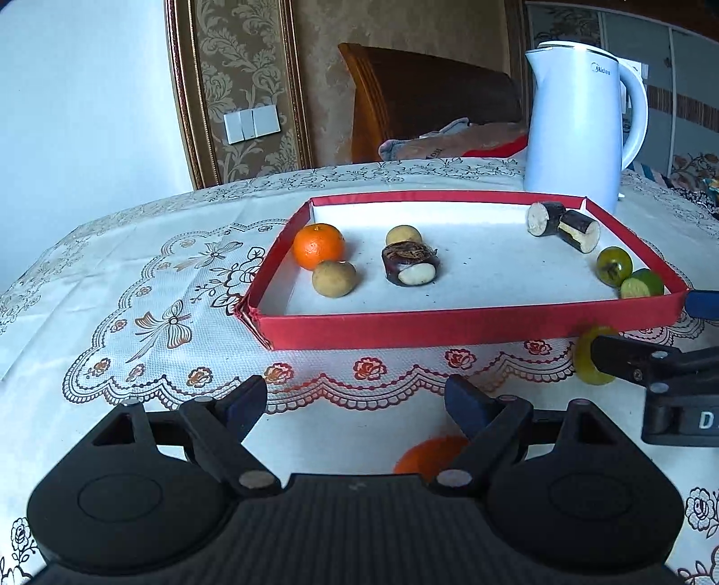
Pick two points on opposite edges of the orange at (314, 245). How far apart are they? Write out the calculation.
Actual span ≈ 4.2 cm
Edge pixels: (293, 253), (342, 236)
Span in pixels = √((342 − 293)² + (253 − 236)²) = 52 px
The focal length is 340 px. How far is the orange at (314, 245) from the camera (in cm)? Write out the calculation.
Distance = focal length × actual span / span in pixels = 340 × 4.2 / 52 = 27.5 cm
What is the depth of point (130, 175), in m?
0.71
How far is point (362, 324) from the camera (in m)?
0.18
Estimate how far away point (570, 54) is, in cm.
26.8
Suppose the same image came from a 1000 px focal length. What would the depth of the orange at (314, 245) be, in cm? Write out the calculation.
Distance = focal length × actual span / span in pixels = 1000 × 4.2 / 52 = 80.8 cm
